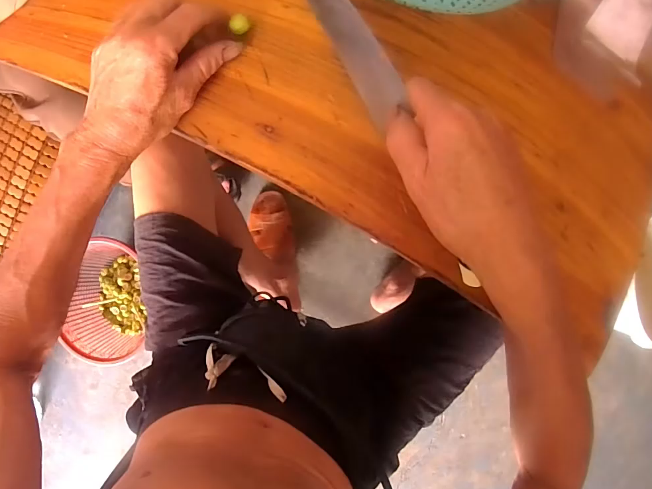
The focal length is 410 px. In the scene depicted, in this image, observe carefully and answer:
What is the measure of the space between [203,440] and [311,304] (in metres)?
0.574

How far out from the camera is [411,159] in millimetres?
233

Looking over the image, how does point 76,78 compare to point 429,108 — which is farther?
point 76,78

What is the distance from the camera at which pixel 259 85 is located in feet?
0.953

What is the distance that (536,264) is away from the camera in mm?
211

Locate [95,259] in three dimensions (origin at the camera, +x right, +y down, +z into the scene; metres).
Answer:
(-0.537, 0.030, 0.847)

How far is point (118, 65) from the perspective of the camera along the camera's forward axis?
0.225 metres

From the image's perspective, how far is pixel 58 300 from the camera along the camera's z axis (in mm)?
269

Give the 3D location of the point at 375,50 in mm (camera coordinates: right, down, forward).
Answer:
(40, -127, 249)

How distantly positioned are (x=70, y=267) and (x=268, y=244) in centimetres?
62.8

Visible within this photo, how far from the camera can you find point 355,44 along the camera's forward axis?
0.257 meters

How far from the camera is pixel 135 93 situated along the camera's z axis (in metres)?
0.234

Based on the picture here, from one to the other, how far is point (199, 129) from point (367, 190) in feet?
0.432

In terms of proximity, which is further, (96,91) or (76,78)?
(76,78)

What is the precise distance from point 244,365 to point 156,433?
0.130 m

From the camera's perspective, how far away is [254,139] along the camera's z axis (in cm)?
29.0

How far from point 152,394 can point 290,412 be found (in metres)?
0.187

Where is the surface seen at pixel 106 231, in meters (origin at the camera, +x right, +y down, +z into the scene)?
(-0.559, -0.041, 0.936)

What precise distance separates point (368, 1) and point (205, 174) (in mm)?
358

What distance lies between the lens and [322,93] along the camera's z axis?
11.47 inches
